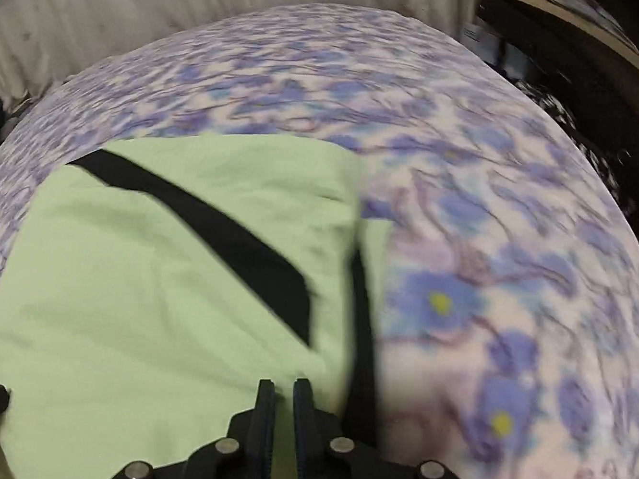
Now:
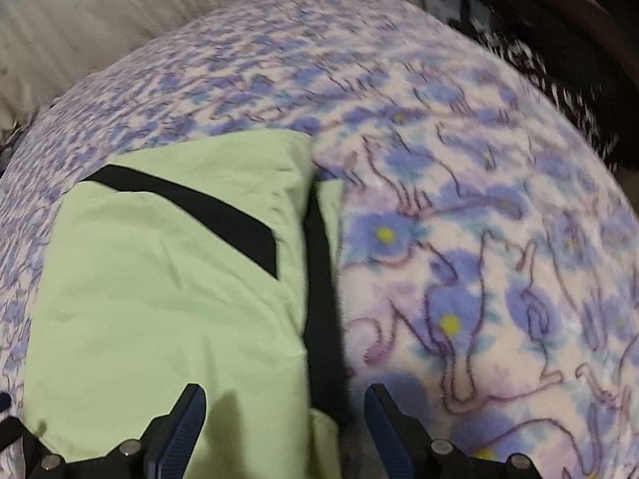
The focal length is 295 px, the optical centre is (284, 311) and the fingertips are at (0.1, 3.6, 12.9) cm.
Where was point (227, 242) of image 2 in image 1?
[245, 284]
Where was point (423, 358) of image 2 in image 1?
[469, 464]
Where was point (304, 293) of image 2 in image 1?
[346, 376]
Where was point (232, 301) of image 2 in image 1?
[244, 369]
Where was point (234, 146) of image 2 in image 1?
[261, 152]
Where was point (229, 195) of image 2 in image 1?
[250, 217]
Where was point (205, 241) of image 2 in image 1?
[213, 276]
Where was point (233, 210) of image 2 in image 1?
[254, 240]
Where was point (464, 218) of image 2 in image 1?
[521, 290]
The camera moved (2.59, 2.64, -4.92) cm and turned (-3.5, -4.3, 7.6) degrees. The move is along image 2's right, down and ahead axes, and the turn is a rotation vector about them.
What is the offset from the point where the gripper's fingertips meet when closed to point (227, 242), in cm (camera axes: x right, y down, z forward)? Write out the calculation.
In image 1: (245, 284)
Lens distortion: small
Without the rotation = (245, 284) rotated by (3.5, 4.3, -7.6) degrees = (263, 270)
Parallax in x = 263 − 227 = 36 px
Pixels from centre = 263 − 284 = -21 px
Depth = (focal length × move right − pixels from centre × move ahead) ÷ parallax = (295 × 2.59 − (-21) × (-4.92)) ÷ 36 = (764.05 − 103.32) ÷ 36 = 660.73 ÷ 36 = 18.4 cm
Right of the camera ≈ -3.7 cm
Down from the camera ≈ -4.4 cm
From the fingertips = (right, down, depth) − fingertips = (-3.7, -4.4, 18.4) − (0.1, 3.6, 12.9) = (-3.8, -8.0, 5.5) cm
Would closing now pinch that exact spot? no
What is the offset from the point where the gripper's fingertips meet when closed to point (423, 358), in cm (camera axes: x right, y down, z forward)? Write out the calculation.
In image 1: (469, 464)
Lens distortion: too large to triangulate
Depth ≈ 15.0 cm
Right of the camera ≈ 7.7 cm
Down from the camera ≈ 2.6 cm
From the fingertips = (right, down, depth) − fingertips = (7.7, 2.6, 15.0) − (0.1, 3.6, 12.9) = (7.6, -1.0, 2.1) cm
Would closing now pinch that exact spot? no
